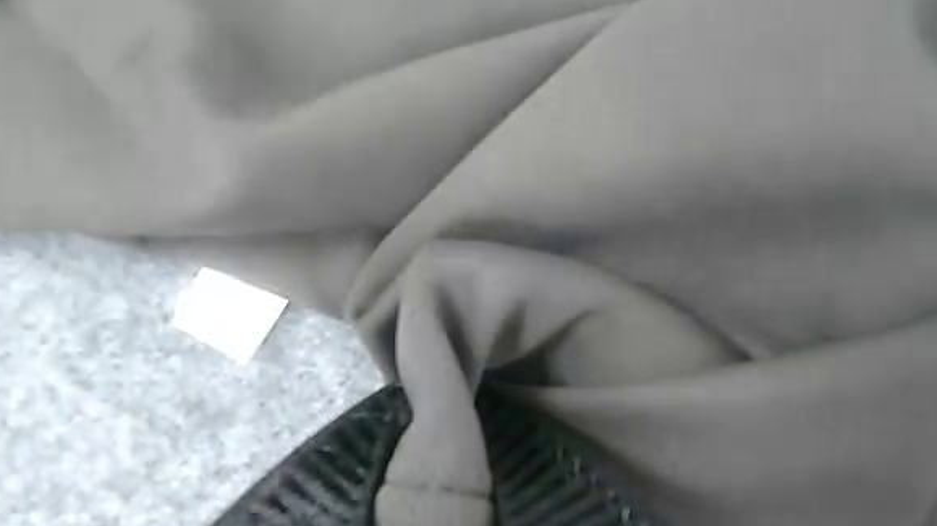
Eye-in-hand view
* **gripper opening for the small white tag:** 1.5 cm.
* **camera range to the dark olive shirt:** 13.1 cm.
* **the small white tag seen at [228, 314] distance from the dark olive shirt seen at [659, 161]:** 7.9 cm.
